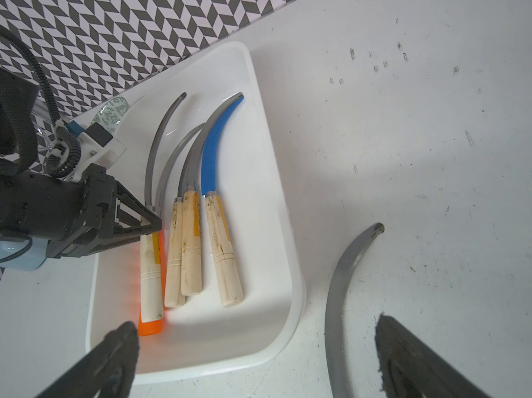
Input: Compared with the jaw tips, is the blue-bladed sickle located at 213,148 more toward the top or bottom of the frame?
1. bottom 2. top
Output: 2
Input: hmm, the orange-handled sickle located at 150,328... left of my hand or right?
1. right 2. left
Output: 2
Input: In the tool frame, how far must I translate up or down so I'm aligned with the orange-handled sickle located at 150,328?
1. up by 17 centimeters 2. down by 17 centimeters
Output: 2
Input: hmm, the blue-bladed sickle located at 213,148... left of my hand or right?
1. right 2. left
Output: 2
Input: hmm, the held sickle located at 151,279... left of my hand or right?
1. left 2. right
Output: 1
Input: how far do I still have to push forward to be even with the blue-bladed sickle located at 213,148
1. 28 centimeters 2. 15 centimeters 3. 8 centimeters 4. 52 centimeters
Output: 1
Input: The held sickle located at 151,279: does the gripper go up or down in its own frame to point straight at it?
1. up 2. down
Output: 2
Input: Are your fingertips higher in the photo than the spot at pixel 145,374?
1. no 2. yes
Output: 2
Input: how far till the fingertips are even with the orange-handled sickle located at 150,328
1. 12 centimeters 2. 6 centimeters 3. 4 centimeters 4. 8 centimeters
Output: 1
